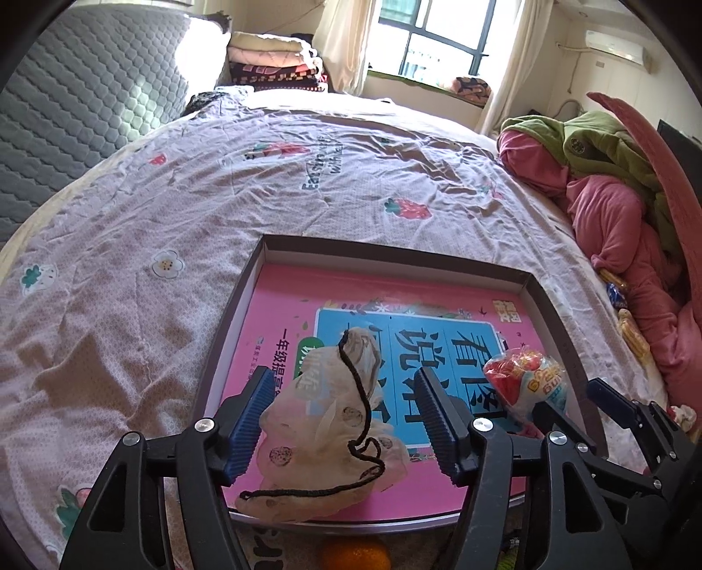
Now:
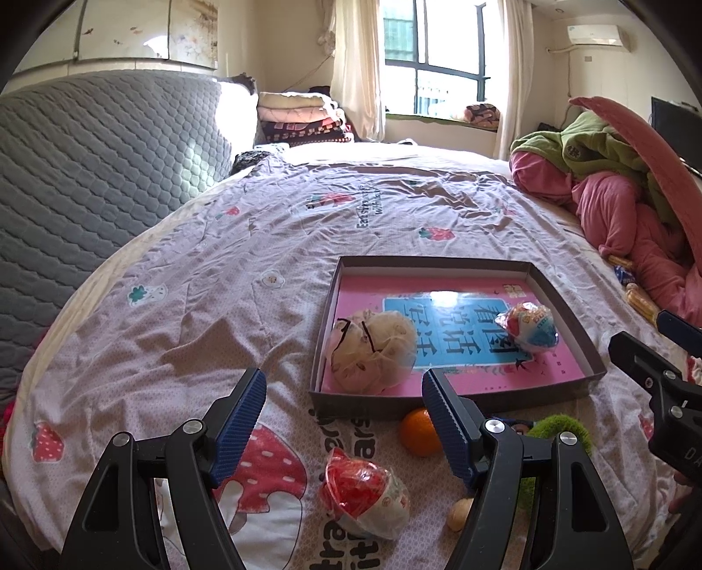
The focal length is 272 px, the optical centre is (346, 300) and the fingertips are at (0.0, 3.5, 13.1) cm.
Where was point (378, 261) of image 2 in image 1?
[319, 246]
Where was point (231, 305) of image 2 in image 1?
[106, 309]
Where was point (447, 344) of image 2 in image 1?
[408, 406]
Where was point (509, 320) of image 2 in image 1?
[505, 378]
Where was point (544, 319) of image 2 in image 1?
[557, 389]
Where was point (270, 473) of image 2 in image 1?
out of view
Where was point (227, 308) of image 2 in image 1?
[105, 309]
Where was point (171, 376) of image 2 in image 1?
[47, 408]
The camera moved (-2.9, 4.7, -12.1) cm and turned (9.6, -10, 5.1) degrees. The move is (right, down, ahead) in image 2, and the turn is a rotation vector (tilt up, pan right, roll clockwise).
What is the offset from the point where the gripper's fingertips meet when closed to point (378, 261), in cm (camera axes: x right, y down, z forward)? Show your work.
Match in image 1: (319, 246)
Lens distortion: small
Corrected for the turn = (319, 246) rotated by (-9.6, 10, -5.1) degrees = (364, 293)
Disparity in y = 293 - 261 = 32 px
Pixels from centre = 293 - 300 = -7 px
Depth = (focal length * move down - pixels from centre * move ahead) / disparity = (272 * 4.7 - (-7) * (-12.1)) / 32 = (1278.4 - 84.7) / 32 = 1193.7 / 32 = 37.3 cm
Right of the camera = (x - centre x) * depth / focal length = (378 - 346) * 37.3 / 272 = 4.4 cm
Down from the camera = (y - centre y) * depth / focal length = (261 - 300) * 37.3 / 272 = -5.3 cm
Offset = (right, down, depth) - fingertips = (4.4, -5.3, 37.3) - (0.0, 3.5, 13.1) = (4.4, -8.8, 24.2) cm
Between the fingers? no
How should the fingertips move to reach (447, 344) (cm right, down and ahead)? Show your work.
Match in image 1: (408, 406)
Lens distortion: small
Corrected for the turn = (408, 406) rotated by (-9.6, 10, -5.1) degrees = (482, 463)
Disparity in y = 463 - 344 = 119 px
Pixels from centre = 463 - 300 = 163 px
Depth = (focal length * move down - pixels from centre * move ahead) / disparity = (272 * 4.7 - 163 * (-12.1)) / 119 = (1278.4 - (-1972.3)) / 119 = 3250.7 / 119 = 27.3 cm
Right of the camera ≈ 10.7 cm
Down from the camera ≈ 4.7 cm
Offset = (right, down, depth) - fingertips = (10.7, 4.7, 27.3) - (0.0, 3.5, 13.1) = (10.7, 1.2, 14.2) cm
Between the fingers? no
